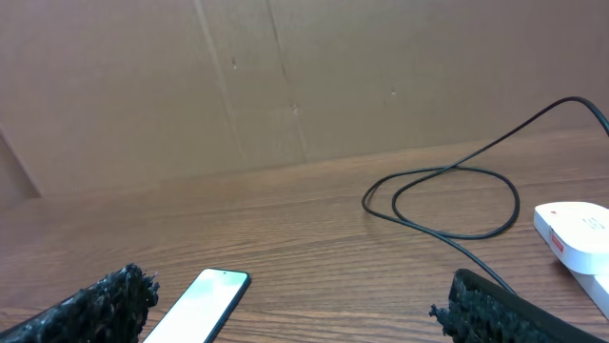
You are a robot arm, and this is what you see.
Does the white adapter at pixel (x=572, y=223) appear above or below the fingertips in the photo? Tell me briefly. In the photo, the white adapter at pixel (x=572, y=223) is above the fingertips.
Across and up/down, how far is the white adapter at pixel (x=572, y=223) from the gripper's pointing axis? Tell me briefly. Go 25.6 cm to the right and 9.5 cm down.
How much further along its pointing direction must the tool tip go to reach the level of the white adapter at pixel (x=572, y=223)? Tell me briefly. 17.4 cm.
